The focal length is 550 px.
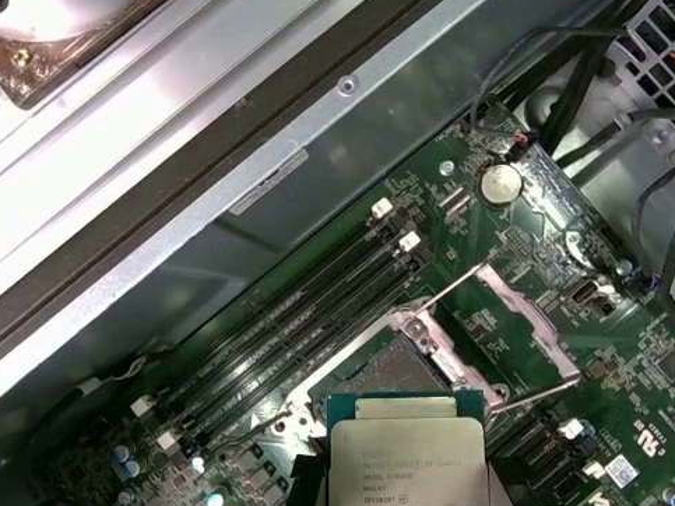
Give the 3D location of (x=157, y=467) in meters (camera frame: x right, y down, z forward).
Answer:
(-0.089, 0.107, 0.279)

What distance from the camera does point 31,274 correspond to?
137 mm

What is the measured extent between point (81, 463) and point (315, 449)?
0.118 m

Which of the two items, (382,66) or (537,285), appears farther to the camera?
(537,285)

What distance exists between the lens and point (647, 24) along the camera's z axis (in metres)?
0.244

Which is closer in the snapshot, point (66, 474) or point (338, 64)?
point (338, 64)

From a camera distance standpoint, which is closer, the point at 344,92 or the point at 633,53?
the point at 344,92

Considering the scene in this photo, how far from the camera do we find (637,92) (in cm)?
28.1

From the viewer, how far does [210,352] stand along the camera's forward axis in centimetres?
28.1

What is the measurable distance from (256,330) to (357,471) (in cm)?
14.2

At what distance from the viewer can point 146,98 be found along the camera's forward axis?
313mm

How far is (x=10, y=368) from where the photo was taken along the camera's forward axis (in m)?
0.136

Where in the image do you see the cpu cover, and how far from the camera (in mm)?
(533, 323), 265 mm

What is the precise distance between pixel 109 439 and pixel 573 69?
12.06 inches

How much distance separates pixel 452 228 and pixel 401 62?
0.152m

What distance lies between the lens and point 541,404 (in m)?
0.263

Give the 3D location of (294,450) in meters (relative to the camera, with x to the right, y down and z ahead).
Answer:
(-0.021, 0.097, 0.271)

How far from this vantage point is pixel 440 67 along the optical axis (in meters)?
0.169
